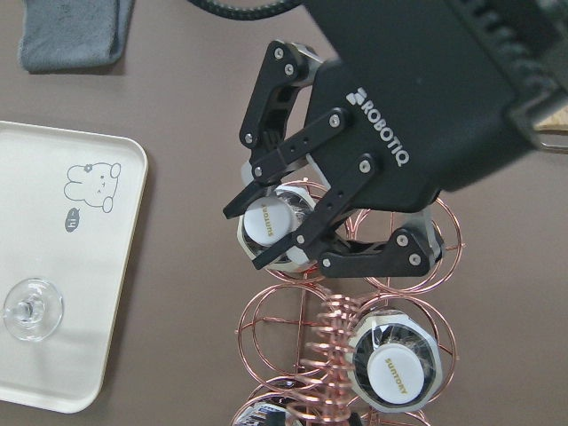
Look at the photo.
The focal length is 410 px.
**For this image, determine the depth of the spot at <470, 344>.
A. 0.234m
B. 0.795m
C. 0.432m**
C

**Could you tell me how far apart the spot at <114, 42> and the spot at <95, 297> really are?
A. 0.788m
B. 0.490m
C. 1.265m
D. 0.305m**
D

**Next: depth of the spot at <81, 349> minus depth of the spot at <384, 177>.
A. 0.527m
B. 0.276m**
B

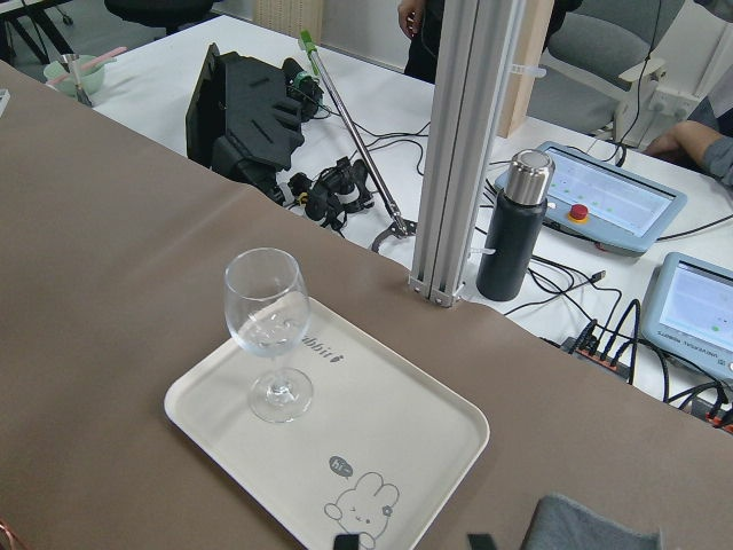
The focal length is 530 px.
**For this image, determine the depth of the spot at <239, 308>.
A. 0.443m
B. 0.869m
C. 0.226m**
A

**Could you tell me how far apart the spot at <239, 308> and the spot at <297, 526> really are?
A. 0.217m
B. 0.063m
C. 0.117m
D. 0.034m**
A

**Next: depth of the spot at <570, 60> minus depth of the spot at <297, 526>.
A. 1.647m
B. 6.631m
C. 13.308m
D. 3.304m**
A

